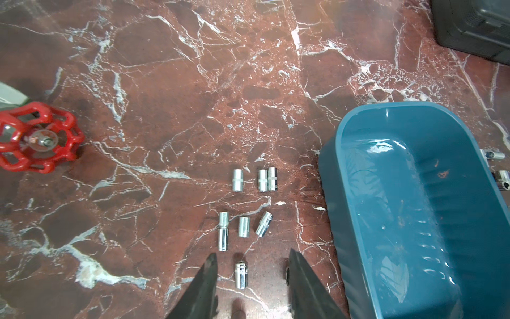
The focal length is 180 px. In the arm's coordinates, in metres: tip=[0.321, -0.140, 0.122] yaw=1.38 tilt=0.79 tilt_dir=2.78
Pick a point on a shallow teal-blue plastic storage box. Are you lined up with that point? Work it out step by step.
Shallow teal-blue plastic storage box: at (418, 210)
Spot straight below the gripper: (238, 239)
Error right in the image ≈ 0.232 m
Error up in the image ≈ 0.029 m
Image right, in the arm's axes = (cos(yaw), sin(yaw)) = (cos(1.38), sin(1.38)) = (0.190, 0.982)
Image up, in the arm's axes = (-sin(yaw), cos(yaw)) = (-0.982, 0.190)
Move = error right × image right + error up × image up = 0.232 × (0.190, 0.982) + 0.029 × (-0.982, 0.190) = (0.016, 0.233) m
Goal = tip + move = (0.321, -0.140) + (0.016, 0.233) = (0.337, 0.093) m
Distance to move = √(0.016² + 0.233²) = 0.234 m
Lined up (within 0.02 m)? 0.234 ≥ 0.02, so no
